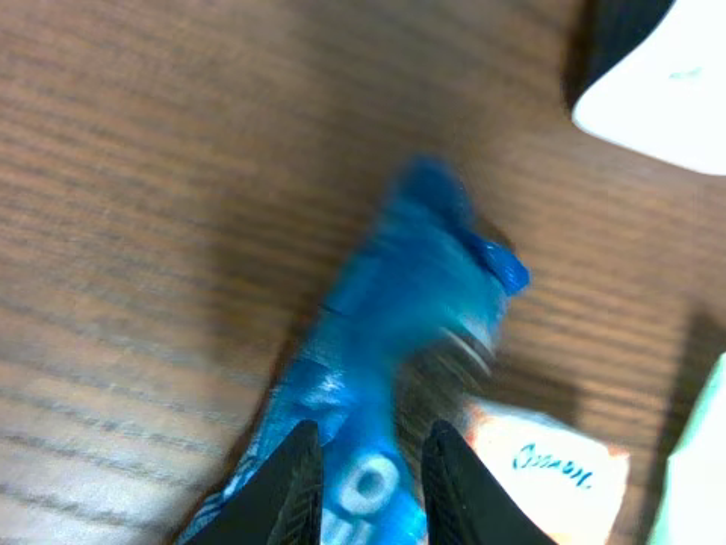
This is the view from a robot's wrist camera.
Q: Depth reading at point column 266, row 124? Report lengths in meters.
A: about 0.152 m
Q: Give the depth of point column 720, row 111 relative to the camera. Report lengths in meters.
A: about 0.152 m
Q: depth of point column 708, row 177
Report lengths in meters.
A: about 0.198 m
